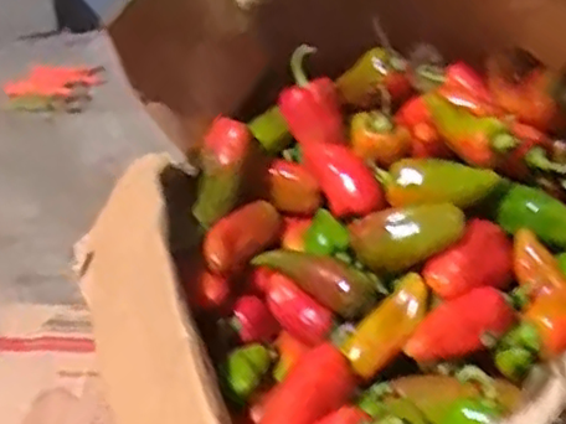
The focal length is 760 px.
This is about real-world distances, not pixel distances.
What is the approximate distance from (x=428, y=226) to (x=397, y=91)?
0.439ft

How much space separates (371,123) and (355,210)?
0.230 feet

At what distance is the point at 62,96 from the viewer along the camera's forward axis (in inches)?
47.87

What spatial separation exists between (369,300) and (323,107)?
15.6 centimetres

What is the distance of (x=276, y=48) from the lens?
585mm

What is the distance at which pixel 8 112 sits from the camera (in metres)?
1.166

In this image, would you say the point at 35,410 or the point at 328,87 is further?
the point at 35,410

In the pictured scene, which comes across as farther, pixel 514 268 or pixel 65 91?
pixel 65 91

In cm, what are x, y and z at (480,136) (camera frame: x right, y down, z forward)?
(12.9, -4.9, 50.1)

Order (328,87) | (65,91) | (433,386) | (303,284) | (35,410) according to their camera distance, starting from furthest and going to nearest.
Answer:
(65,91) → (35,410) → (328,87) → (303,284) → (433,386)

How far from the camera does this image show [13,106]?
3.862 feet

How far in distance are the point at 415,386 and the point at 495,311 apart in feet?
0.221

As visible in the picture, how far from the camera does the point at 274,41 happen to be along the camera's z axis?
0.582 m

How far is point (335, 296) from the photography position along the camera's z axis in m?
0.492

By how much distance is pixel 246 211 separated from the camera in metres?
0.557

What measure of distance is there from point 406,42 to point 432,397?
12.00 inches

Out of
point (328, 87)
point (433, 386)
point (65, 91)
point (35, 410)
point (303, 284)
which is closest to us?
point (433, 386)

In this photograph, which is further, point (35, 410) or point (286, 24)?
point (35, 410)

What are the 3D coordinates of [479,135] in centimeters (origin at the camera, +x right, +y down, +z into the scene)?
(12.8, -5.0, 50.1)

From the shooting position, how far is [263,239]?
55.9 centimetres

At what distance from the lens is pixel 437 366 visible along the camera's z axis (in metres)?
0.463

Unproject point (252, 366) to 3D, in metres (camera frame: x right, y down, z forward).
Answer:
(-0.019, 0.096, 0.473)

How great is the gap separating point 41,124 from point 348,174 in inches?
30.11
